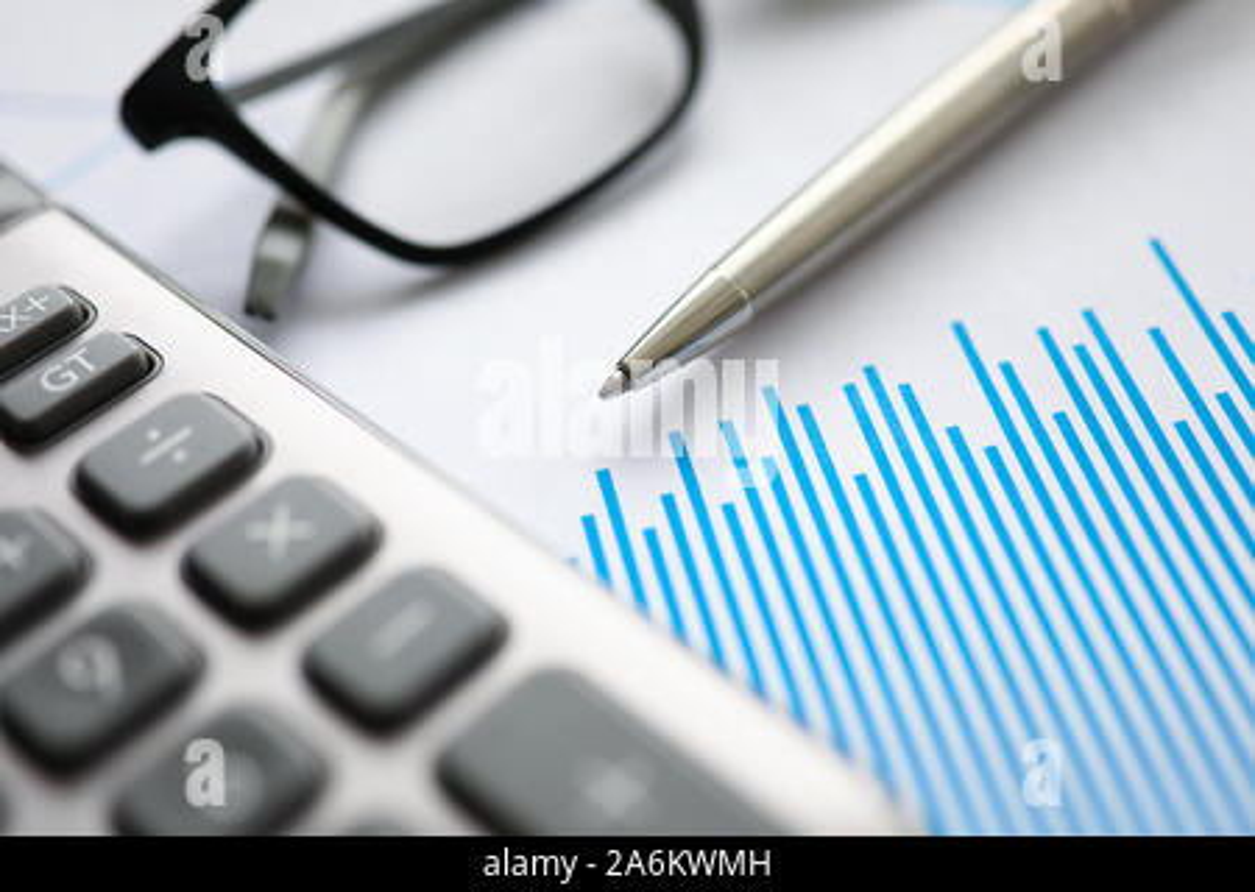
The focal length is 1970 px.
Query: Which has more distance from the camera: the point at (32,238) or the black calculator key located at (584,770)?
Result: the point at (32,238)
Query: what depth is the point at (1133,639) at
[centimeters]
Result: 13.6 centimeters
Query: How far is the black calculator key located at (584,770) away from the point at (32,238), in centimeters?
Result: 6.4 centimeters
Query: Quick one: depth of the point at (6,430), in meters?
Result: 0.131 meters
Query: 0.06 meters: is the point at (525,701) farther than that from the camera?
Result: yes
